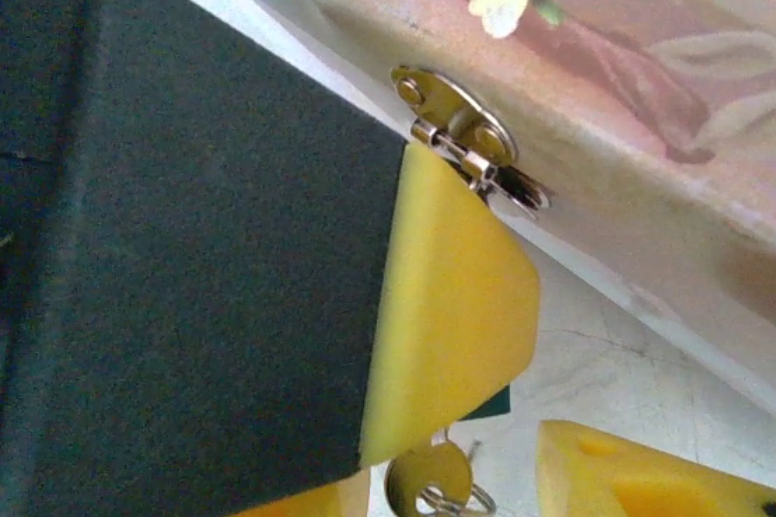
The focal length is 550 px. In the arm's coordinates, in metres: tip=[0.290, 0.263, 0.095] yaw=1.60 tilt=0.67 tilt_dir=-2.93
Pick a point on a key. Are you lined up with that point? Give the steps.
Key: at (425, 485)
Where the gripper would land if lowered vertically: (450, 450)
Offset right in the picture: about -0.002 m
Offset up in the picture: about -0.004 m
Picture right, in the arm's axes = (cos(yaw), sin(yaw)) = (cos(1.60), sin(1.60)) = (-0.029, 1.000)
Picture up, in the arm's axes = (-sin(yaw), cos(yaw)) = (-1.000, -0.029)
Move = offset right * picture right + offset up * picture up = -0.002 * (-0.029, 1.000) + (-0.004) * (-1.000, -0.029) = (0.004, -0.002) m
Target = tip + move = (0.290, 0.263) + (0.004, -0.002) = (0.294, 0.261) m
Length of the move = sqrt(0.004^2 + (-0.002)^2) = 0.004 m
Lined up (within 0.02 m)? 0.004 < 0.02, so yes
